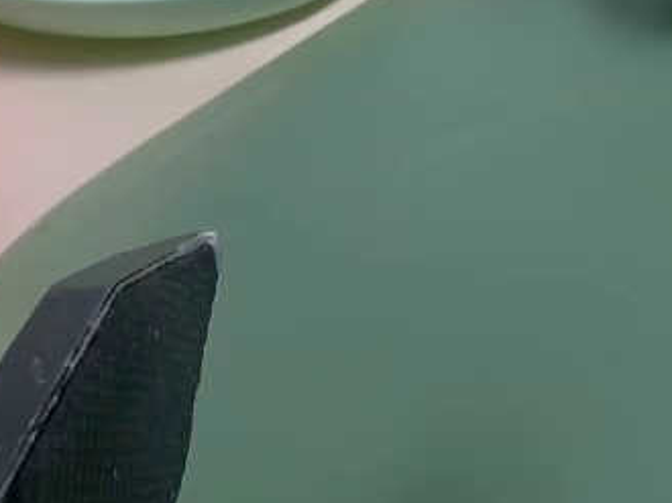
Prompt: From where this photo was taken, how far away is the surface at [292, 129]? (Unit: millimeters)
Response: 218 millimeters

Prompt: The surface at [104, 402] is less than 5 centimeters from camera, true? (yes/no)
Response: no

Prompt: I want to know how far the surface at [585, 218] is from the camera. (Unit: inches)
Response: 7.4 inches

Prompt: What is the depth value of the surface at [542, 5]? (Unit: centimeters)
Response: 25.7 centimeters

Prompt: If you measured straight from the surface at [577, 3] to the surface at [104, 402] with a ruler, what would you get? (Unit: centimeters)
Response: 23.0 centimeters

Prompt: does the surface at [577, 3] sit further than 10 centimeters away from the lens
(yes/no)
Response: yes

